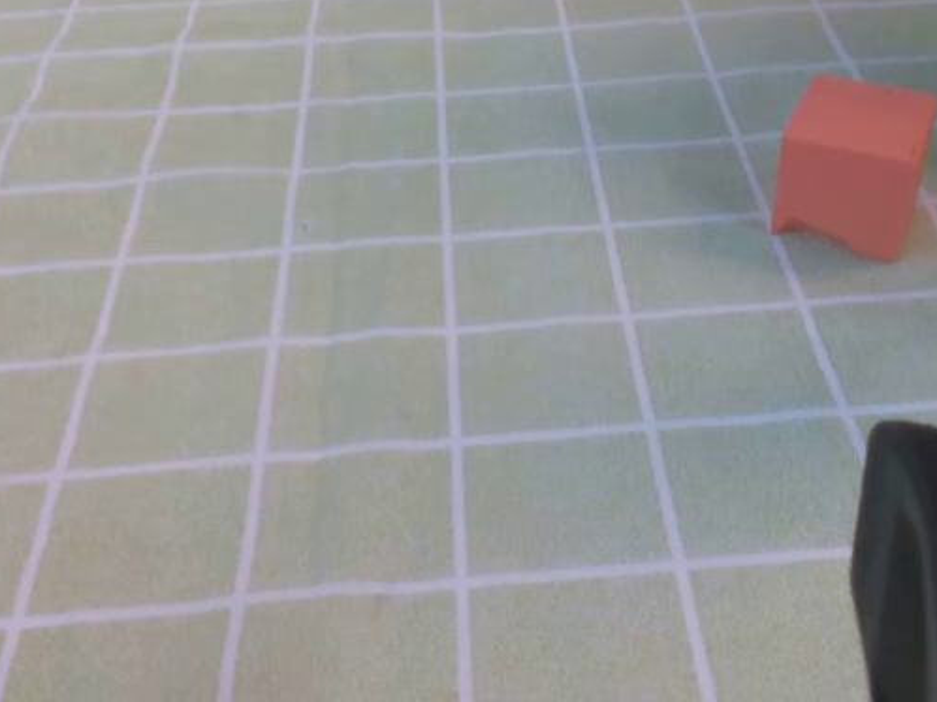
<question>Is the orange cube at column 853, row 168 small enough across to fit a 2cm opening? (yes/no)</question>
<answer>No</answer>
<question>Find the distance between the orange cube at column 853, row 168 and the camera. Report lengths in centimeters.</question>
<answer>Maybe 30.5cm.</answer>
